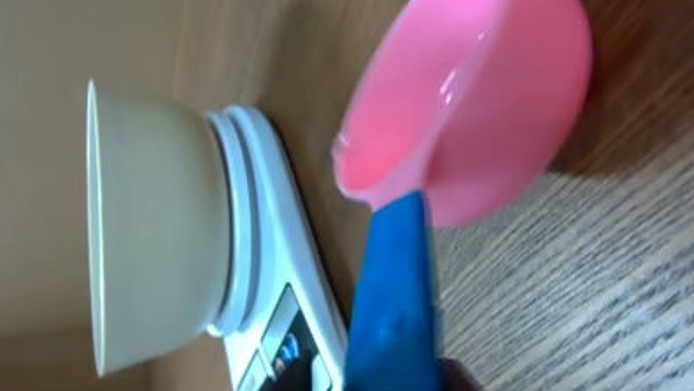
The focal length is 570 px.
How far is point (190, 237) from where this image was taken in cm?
28.4

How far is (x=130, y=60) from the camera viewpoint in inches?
25.49

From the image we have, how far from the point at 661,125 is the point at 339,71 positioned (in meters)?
0.171

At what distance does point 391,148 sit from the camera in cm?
15.8

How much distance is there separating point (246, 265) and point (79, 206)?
59.5 centimetres

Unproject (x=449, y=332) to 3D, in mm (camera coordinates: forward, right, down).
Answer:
(201, 37, 48)

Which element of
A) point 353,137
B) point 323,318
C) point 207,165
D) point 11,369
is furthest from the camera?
point 11,369

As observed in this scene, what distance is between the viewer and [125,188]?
0.264 m

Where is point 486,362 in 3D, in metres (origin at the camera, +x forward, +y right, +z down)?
(0.183, 0.045, 0.054)

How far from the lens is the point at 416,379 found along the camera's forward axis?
3.20 inches

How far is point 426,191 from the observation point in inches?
4.51

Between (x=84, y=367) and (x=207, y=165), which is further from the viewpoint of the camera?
(x=84, y=367)

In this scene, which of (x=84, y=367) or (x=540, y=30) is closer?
(x=540, y=30)

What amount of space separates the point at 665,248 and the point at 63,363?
1.099 meters

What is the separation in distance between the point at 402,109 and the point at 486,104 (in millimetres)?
50

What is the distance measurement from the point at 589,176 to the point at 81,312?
105.4 centimetres

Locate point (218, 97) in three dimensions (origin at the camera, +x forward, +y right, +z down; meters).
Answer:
(0.482, -0.108, -0.083)

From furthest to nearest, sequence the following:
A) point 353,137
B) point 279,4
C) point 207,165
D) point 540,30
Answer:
1. point 279,4
2. point 207,165
3. point 353,137
4. point 540,30

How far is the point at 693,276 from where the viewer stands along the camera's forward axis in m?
0.119

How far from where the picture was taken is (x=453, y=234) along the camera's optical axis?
0.196 meters

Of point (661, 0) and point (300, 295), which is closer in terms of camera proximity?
point (661, 0)

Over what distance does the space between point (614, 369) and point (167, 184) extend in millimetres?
212

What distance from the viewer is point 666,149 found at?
0.123 meters
